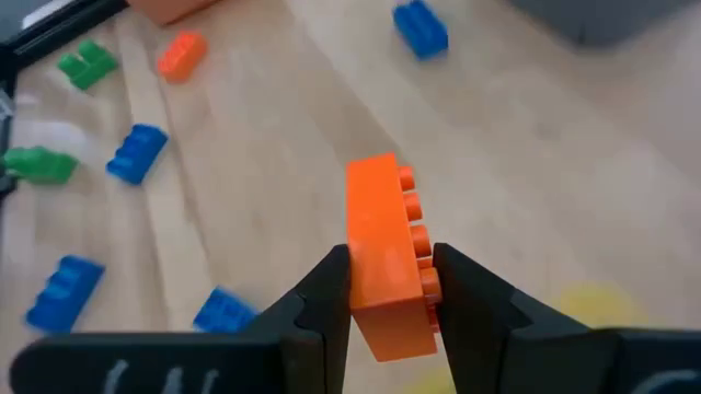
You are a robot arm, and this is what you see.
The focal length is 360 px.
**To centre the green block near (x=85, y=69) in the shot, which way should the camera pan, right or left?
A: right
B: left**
B

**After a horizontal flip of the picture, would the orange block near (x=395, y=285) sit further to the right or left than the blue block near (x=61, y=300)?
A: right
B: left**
B

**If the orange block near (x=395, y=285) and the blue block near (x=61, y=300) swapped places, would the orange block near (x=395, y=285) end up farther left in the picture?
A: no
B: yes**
B

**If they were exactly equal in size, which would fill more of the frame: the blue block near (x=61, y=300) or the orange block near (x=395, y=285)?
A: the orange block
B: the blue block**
A

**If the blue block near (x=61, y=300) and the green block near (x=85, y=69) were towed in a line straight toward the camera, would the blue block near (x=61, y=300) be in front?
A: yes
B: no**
A

